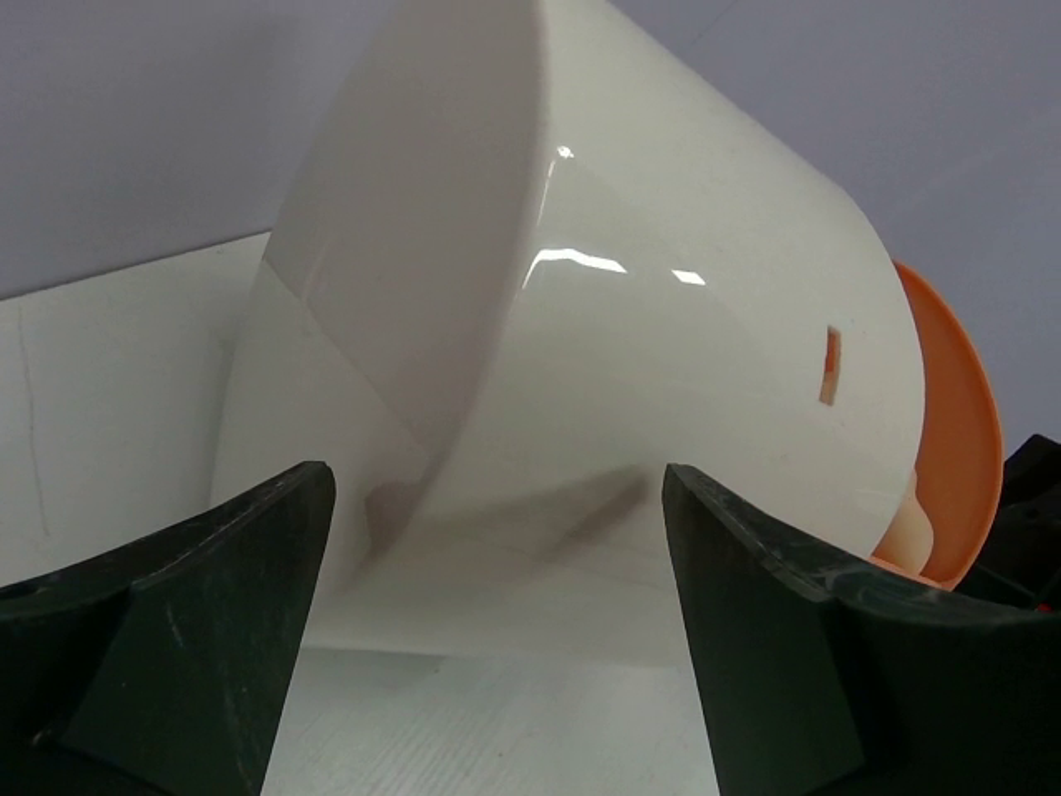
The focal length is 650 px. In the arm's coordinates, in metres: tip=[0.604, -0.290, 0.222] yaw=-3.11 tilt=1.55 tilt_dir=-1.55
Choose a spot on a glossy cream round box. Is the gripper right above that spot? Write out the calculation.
Glossy cream round box: at (630, 332)
Where the gripper would land: (494, 477)
Offset right in the picture ≈ 0.007 m
Offset up in the picture ≈ 0.020 m
Picture right, in the arm's axes = (cos(yaw), sin(yaw)) = (cos(-3.11), sin(-3.11)) = (-1.000, -0.032)
Picture up, in the arm's axes = (-sin(yaw), cos(yaw)) = (0.032, -1.000)
Move = offset right × picture right + offset up × picture up = 0.007 × (-1.000, -0.032) + 0.020 × (0.032, -1.000) = (-0.006, -0.020) m
Target = tip + move = (0.604, -0.290) + (-0.006, -0.020) = (0.598, -0.310) m
Distance to move = √((-0.006)² + (-0.020)²) = 0.021 m
Lined up (within 0.02 m)? 0.021 ≥ 0.02, so no
